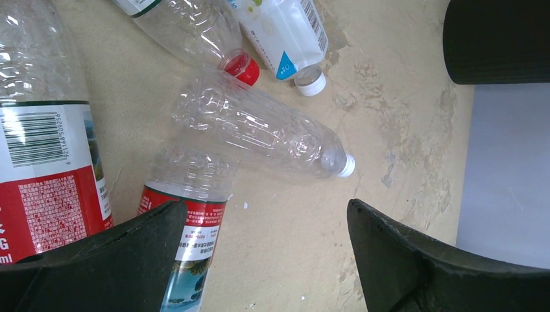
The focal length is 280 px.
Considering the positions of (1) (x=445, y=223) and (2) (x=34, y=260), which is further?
(1) (x=445, y=223)

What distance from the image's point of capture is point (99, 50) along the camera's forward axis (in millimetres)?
201

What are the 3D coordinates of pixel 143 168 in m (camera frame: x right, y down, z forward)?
(-0.111, 0.008, 0.228)

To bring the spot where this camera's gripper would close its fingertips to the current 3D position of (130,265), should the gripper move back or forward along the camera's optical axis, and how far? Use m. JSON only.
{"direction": "back", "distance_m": 0.055}

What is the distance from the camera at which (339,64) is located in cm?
36.0

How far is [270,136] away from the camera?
0.754ft

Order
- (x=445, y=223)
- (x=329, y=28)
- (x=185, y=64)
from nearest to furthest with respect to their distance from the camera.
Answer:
(x=185, y=64) → (x=329, y=28) → (x=445, y=223)

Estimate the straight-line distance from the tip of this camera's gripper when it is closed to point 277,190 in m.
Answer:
0.170

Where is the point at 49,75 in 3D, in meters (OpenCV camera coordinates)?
(-0.120, -0.044, 0.145)

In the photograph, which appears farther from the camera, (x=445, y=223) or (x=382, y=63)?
(x=445, y=223)

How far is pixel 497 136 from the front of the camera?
0.645 m

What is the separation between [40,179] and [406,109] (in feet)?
1.591

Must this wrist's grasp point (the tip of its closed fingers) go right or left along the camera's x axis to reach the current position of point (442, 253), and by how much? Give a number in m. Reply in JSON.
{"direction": "right", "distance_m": 0.053}

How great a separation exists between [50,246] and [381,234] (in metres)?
0.164

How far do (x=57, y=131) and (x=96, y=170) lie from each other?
32 mm

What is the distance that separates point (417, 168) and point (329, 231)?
0.250 m

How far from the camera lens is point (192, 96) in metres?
0.212

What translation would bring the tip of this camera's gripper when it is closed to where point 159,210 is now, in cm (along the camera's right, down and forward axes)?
(-4.5, -0.1, -2.7)

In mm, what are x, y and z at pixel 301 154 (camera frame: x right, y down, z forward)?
(20, -4, 255)

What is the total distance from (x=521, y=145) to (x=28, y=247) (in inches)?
32.23

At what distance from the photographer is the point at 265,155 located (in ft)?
0.786

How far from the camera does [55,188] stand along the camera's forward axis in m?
0.144

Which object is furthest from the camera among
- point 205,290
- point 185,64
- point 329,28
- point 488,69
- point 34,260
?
point 488,69

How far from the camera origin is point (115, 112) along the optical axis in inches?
8.31

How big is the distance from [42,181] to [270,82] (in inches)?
8.37

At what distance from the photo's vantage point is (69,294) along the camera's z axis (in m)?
0.067

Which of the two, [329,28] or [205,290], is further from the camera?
[329,28]
